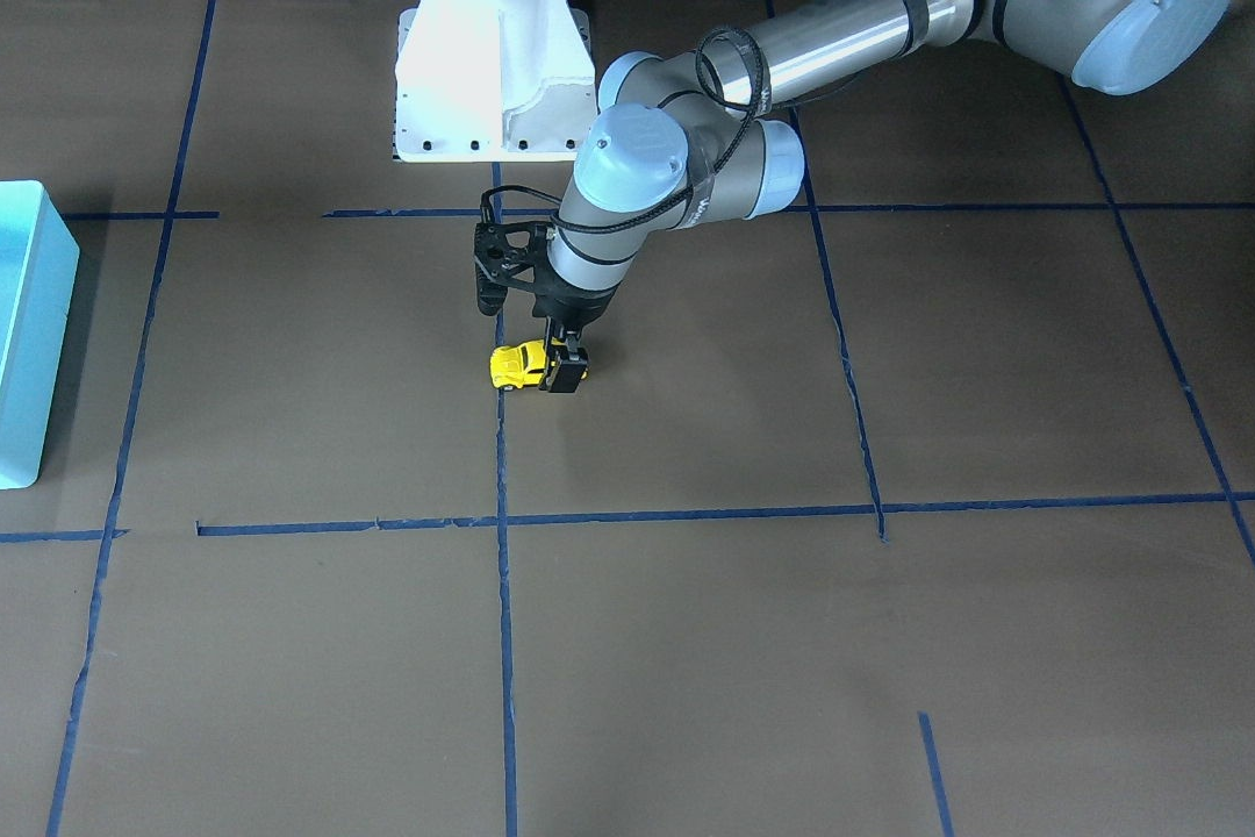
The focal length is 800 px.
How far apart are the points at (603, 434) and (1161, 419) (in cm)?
64.2
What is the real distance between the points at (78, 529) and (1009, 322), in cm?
106.5
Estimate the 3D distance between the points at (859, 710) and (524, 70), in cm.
82.2
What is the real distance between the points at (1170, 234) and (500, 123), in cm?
86.6
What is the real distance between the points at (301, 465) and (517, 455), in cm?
22.9
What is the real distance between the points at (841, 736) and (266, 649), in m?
0.56
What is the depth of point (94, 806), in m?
0.71
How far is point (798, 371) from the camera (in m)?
0.92
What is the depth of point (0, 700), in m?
0.74
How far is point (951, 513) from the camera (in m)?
0.86
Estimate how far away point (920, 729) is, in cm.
76.3
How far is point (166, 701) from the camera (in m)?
0.75
